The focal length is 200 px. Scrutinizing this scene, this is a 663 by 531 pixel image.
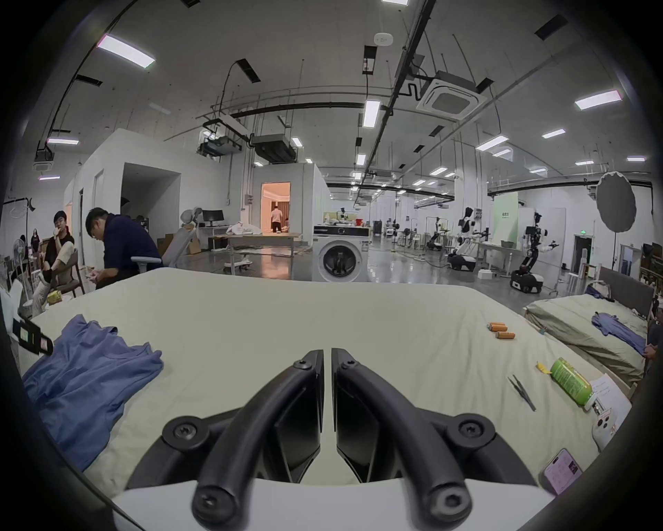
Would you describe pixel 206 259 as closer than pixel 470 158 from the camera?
Yes

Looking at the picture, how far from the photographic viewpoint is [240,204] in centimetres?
610.9

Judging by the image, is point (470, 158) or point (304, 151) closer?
point (470, 158)

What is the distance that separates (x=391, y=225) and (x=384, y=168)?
2.859 m

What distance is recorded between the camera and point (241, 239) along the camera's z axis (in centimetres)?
201.8

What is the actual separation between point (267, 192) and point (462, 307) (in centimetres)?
795.0

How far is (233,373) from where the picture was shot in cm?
32.8

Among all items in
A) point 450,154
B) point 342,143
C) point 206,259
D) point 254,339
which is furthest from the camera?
point 342,143

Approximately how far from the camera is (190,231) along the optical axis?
138.8 centimetres

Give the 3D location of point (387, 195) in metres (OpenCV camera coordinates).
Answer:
(2.310, -2.901, 7.556)

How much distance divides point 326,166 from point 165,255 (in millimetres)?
8454

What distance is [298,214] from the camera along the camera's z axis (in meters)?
6.836

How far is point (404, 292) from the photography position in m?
0.856

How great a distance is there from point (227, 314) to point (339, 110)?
25.827 feet

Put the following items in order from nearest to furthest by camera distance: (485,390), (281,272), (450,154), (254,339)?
1. (485,390)
2. (254,339)
3. (281,272)
4. (450,154)

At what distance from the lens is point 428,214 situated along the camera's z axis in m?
7.310

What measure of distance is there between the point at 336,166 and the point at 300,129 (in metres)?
2.369

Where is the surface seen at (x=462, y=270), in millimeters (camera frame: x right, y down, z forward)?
(3197, 101, 4100)

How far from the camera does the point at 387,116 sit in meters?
3.696

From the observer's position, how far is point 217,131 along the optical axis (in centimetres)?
460.3

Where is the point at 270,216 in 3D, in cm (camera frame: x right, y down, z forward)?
(-254.1, -206.8, 782.1)

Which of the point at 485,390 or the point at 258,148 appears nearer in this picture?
the point at 485,390

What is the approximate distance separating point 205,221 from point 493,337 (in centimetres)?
679.4
